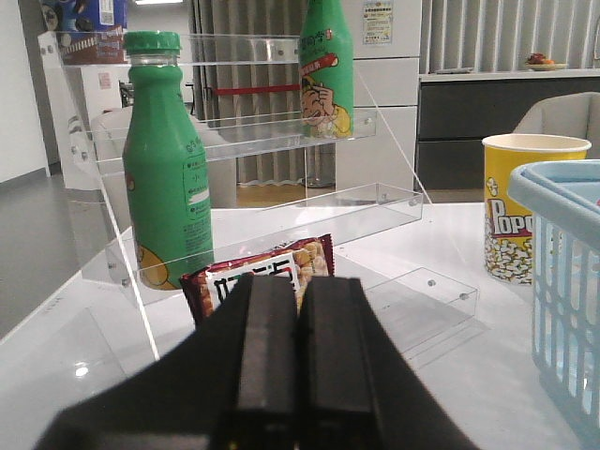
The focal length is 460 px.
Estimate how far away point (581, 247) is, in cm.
30.8
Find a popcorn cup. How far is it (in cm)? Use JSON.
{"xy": [509, 222], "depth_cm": 57.1}
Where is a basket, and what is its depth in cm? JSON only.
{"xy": [559, 189], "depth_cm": 32.4}
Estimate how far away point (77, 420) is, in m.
0.058
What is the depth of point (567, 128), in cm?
178.1
